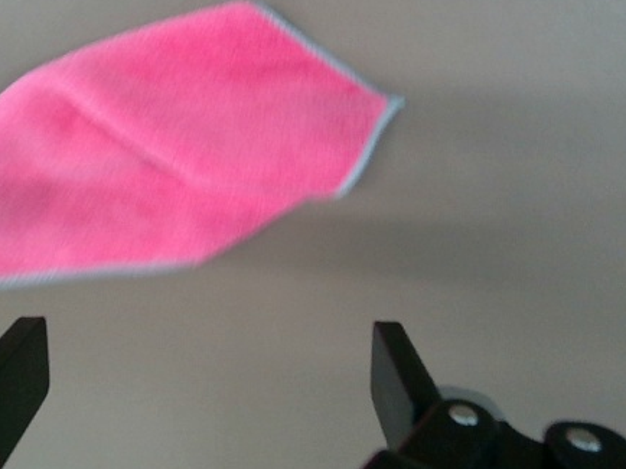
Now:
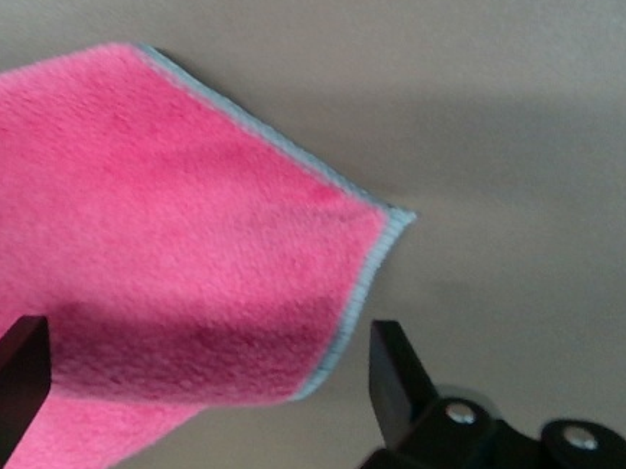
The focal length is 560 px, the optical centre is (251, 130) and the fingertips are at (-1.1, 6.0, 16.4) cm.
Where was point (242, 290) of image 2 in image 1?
[310, 136]
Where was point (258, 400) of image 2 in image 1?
[320, 191]
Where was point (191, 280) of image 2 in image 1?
[282, 131]
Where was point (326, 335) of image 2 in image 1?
[355, 160]
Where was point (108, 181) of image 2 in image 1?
[234, 77]
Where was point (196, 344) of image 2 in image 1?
[287, 163]
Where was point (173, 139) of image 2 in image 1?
[270, 54]
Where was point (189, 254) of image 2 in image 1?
[281, 117]
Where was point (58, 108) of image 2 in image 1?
[207, 36]
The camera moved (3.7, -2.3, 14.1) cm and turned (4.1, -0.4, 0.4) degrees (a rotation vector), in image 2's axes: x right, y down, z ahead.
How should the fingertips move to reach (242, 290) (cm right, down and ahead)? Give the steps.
In image 1: (310, 136)
Lens distortion: small
With the camera's turn undone = (310, 136) rotated by (-4.1, 0.4, -0.4) degrees = (314, 176)
Disparity in y = 176 - 290 = -114 px
Pixels from centre = 176 - 130 = 46 px
Depth = (focal length × move down - pixels from centre × move ahead) / disparity = (560 × (-2.3) - 46 × 14.1) / (-114) = (-1288 - 648.6) / (-114) = -1936.6 / (-114) = 17.0 cm
Right of the camera = (x - centre x) × depth / focal length = (242 - 251) × 17.0 / 560 = -0.3 cm
Down from the camera = (y - centre y) × depth / focal length = (290 - 130) × 17.0 / 560 = 4.9 cm
From the fingertips = (right, down, depth) - fingertips = (-0.3, 4.9, 17.0) - (-1.1, 6.0, 16.4) = (0.8, -1.1, 0.6) cm
Between the fingers? maybe
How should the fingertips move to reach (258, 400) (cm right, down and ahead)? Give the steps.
In image 1: (320, 191)
Lens distortion: small
With the camera's turn undone = (320, 191) rotated by (-4.1, 0.4, -0.4) degrees = (325, 232)
Disparity in y = 232 - 400 = -168 px
Pixels from centre = 232 - 130 = 102 px
Depth = (focal length × move down - pixels from centre × move ahead) / disparity = (560 × (-2.3) - 102 × 14.1) / (-168) = (-1288 - 1438.2) / (-168) = -2726.2 / (-168) = 16.2 cm
Right of the camera = (x - centre x) × depth / focal length = (258 - 251) × 16.2 / 560 = 0.2 cm
Down from the camera = (y - centre y) × depth / focal length = (400 - 130) × 16.2 / 560 = 7.8 cm
From the fingertips = (right, down, depth) - fingertips = (0.2, 7.8, 16.2) - (-1.1, 6.0, 16.4) = (1.3, 1.8, -0.2) cm
Between the fingers? no
